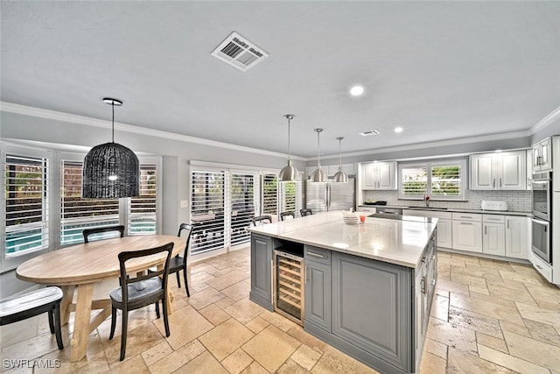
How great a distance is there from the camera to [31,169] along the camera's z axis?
2.76 metres

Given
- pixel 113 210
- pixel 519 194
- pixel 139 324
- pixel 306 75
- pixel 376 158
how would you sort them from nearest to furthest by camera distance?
1. pixel 306 75
2. pixel 139 324
3. pixel 113 210
4. pixel 519 194
5. pixel 376 158

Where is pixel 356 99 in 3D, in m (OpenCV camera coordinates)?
(0.87, -0.99, 2.45)

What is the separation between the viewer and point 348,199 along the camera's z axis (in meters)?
6.09

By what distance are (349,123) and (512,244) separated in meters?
3.89

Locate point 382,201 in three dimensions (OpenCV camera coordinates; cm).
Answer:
(280, 38, 588)

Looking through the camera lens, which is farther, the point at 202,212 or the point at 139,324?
the point at 202,212

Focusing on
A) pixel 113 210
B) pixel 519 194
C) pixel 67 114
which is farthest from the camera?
pixel 519 194

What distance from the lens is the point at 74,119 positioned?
294 cm

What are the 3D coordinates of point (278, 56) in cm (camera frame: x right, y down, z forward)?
(-1, -99, 164)

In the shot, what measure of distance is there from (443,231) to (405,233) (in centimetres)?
299

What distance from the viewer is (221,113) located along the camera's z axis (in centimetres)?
289

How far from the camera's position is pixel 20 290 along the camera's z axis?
2738 mm

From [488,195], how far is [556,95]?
111 inches

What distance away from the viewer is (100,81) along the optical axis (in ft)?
6.57

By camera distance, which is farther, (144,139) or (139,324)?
(144,139)

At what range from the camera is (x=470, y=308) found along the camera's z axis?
8.55 feet

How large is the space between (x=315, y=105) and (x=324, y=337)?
2504 mm

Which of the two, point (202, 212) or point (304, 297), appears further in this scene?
point (202, 212)

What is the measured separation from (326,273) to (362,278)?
35 centimetres

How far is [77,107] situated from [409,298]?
4.01m

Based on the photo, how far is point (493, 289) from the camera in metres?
3.05

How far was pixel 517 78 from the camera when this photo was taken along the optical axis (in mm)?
2006
